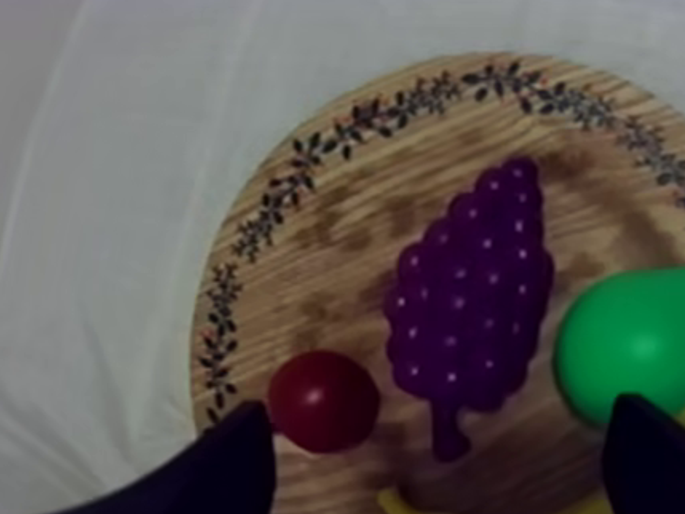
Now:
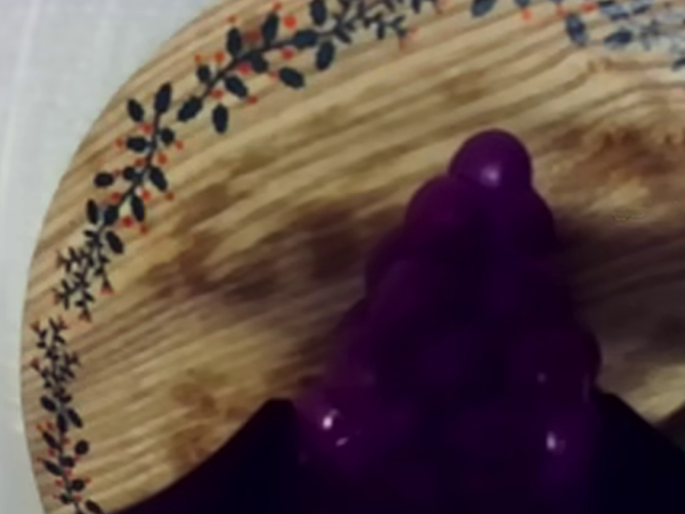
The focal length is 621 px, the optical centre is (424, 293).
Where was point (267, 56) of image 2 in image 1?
[373, 120]
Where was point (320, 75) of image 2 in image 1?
[400, 131]
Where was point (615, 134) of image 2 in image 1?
[545, 157]
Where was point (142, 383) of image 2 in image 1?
[282, 302]
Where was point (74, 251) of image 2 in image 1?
[250, 222]
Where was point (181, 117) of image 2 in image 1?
[324, 150]
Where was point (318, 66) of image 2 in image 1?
[399, 126]
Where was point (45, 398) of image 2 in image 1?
[212, 314]
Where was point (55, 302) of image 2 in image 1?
[232, 253]
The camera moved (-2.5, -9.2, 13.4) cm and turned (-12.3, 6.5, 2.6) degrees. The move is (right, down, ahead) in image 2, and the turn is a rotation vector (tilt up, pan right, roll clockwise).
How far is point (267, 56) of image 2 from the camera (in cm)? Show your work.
Same point in image 1: (373, 120)
Lens distortion: too large to triangulate
Depth by eye ≈ 15.8 cm
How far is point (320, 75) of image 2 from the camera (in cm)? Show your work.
Same point in image 1: (400, 131)
Lens distortion: too large to triangulate
Depth by eye ≈ 15.7 cm
